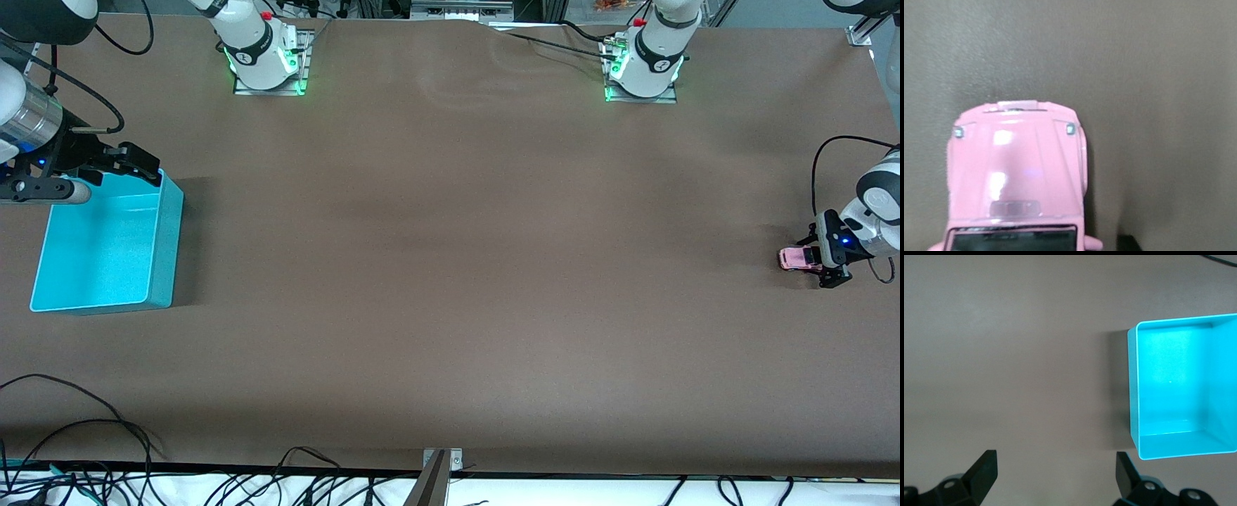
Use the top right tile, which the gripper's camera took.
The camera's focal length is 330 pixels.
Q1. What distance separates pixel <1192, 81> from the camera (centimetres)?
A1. roughly 14.8 centimetres

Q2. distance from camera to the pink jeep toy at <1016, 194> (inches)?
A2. roughly 4.4 inches

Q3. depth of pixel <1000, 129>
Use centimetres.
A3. roughly 11.8 centimetres

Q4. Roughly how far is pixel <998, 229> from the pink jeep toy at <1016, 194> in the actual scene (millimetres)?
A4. roughly 12 millimetres

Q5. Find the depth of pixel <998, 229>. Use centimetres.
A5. roughly 10.6 centimetres

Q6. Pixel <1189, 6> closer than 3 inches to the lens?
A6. no

